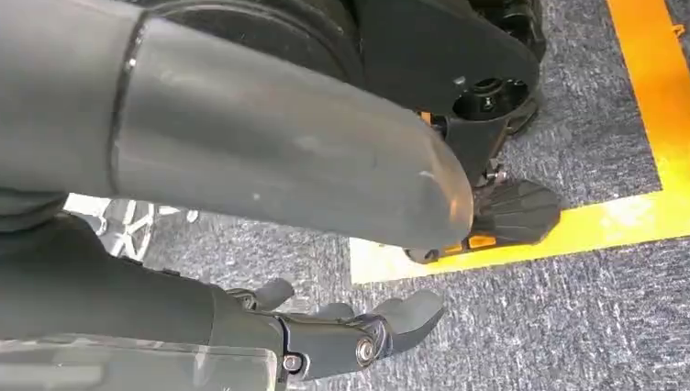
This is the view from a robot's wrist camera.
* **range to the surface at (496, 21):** 26.2 centimeters
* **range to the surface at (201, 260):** 102.8 centimeters
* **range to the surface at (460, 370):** 58.1 centimeters
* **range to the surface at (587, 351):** 50.4 centimeters
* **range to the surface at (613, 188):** 54.3 centimeters
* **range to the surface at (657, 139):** 53.1 centimeters
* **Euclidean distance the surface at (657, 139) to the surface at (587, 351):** 29.3 centimeters
